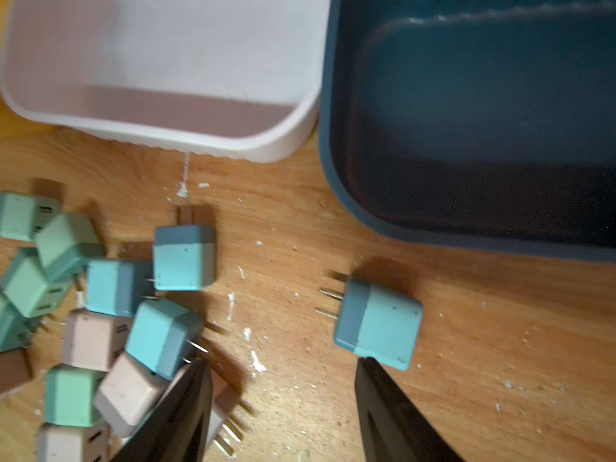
**Question:** How far away does the surface at (98, 422) sit from the point where this was shot?
**Answer:** 20.2 cm

**Question:** Depth to the surface at (101, 331), please.
**Answer:** 19.1 cm

**Question:** Could you check which is nearer to the camera, the surface at (121, 301) or the surface at (162, 165)?
**Answer:** The surface at (121, 301)

**Question:** From the camera, how far is the surface at (513, 335)?
**Answer:** 17.8 cm

**Question:** From where this photo was taken, how far away is the surface at (61, 42)?
**Answer:** 19.9 cm

**Question:** What's the 3D distance the surface at (282, 316) to the surface at (61, 42)?
**Answer:** 28.7 cm

